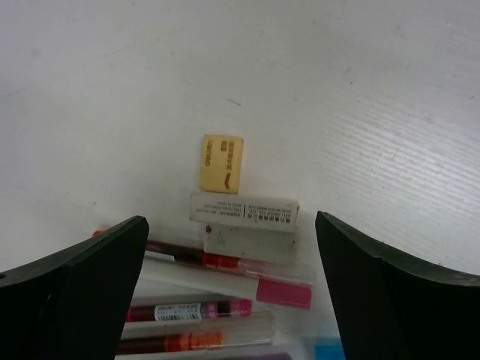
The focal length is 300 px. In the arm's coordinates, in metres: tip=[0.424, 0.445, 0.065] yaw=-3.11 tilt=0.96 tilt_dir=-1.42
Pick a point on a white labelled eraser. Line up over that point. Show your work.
White labelled eraser: pixel (274, 214)
Going straight down, the gripper lands at: (231, 220)
Gap right in the image ≈ 0.021 m
Gap up in the image ≈ 0.003 m
Image right, in the arm's axes = (cos(yaw), sin(yaw)) = (cos(-3.11), sin(-3.11)) = (-1.000, -0.032)
Image up, in the arm's axes = (-sin(yaw), cos(yaw)) = (0.032, -1.000)
Move = gap right × image right + gap up × image up = 0.021 × (-1.000, -0.032) + 0.003 × (0.032, -1.000) = (-0.021, -0.004) m
Target = tip + move = (0.424, 0.445) + (-0.021, -0.004) = (0.403, 0.441) m
Length of the move = √((-0.021)² + (-0.004)²) = 0.021 m
Lined up to begin with (within 0.02 m)? 0.021 ≥ 0.02, so no
